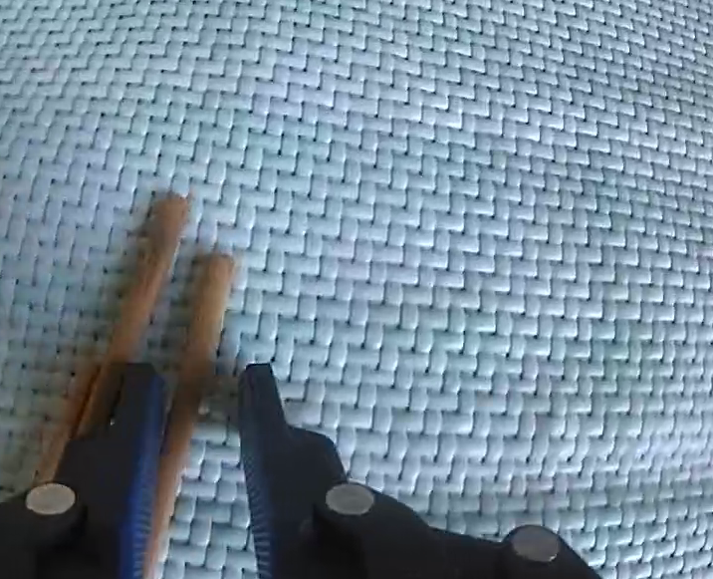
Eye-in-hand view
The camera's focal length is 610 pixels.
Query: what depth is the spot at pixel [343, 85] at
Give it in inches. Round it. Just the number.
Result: 6
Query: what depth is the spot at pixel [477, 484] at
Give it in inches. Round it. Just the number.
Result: 5
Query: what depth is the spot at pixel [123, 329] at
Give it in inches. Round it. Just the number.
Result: 5
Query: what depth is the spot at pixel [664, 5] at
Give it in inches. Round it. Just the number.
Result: 7
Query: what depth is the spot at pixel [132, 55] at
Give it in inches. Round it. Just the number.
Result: 5
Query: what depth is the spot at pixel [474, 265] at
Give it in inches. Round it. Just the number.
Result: 6
